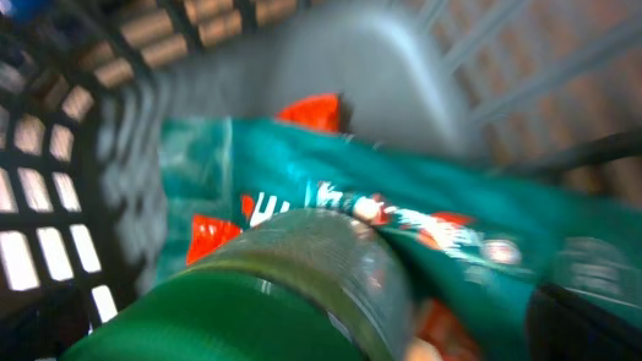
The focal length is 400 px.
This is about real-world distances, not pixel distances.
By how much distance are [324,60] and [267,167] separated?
11.8 cm

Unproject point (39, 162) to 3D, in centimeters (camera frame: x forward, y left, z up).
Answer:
(20.4, 14.9, 1.0)

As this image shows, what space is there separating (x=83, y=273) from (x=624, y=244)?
0.794 feet

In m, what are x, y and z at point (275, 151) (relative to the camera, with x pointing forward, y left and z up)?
(0.164, 0.019, 0.012)

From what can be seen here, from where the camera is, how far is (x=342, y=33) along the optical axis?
0.842ft

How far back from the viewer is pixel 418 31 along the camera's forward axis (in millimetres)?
251

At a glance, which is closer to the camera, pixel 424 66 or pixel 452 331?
pixel 452 331

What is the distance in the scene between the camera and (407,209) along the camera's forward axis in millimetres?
141

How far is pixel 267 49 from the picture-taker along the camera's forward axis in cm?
25.2

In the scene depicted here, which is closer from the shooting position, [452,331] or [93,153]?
[452,331]

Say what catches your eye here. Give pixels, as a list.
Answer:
- green-capped jar [277,311]

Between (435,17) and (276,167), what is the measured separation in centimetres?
14.8

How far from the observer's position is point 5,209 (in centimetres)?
17.6

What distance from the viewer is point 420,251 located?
137 millimetres

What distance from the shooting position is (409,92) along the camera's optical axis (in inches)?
10.12

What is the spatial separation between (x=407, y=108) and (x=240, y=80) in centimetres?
10.8

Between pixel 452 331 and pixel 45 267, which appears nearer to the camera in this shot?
pixel 452 331

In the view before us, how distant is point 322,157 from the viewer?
0.15 m
